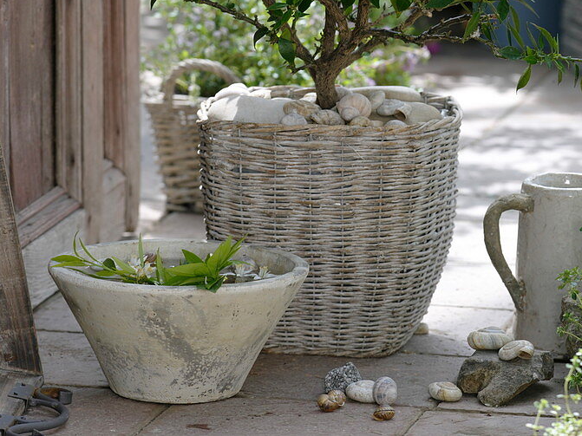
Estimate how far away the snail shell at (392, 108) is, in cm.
540.6
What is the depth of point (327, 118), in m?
5.195
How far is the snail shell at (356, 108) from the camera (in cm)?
527.0
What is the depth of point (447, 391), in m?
4.773
